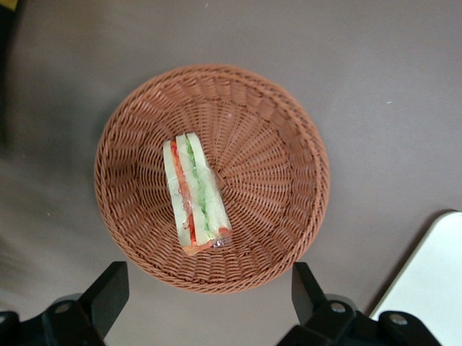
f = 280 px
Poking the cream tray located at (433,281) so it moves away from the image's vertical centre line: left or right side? Left.
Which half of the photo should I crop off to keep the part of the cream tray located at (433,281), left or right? Left.
